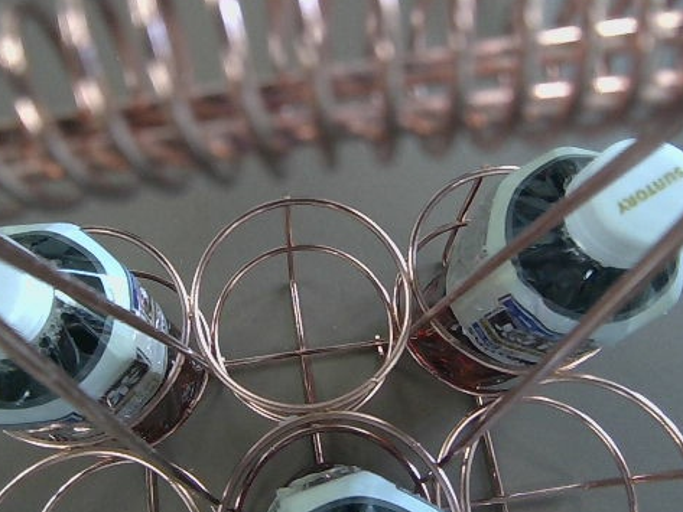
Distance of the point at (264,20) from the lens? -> It's about 17.3 in away.
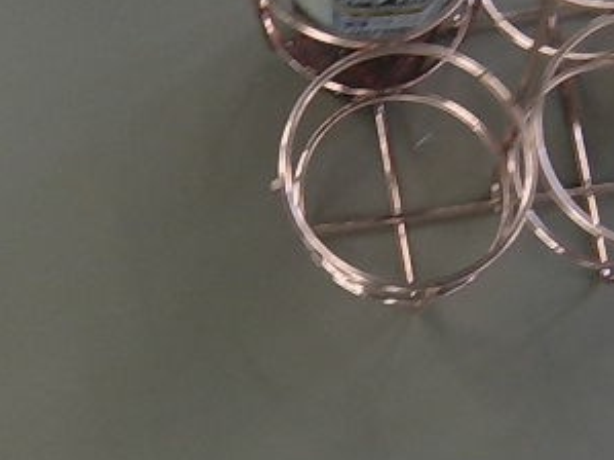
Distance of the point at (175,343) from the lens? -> It's about 16.2 in away.
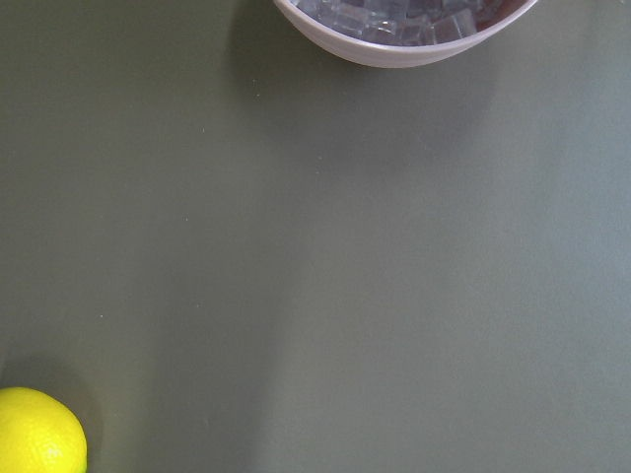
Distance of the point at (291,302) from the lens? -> It's about 13.3 in away.
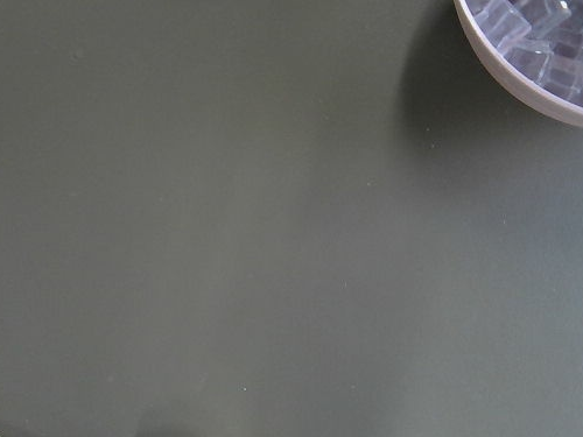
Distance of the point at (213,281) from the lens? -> It's about 14.6 in away.
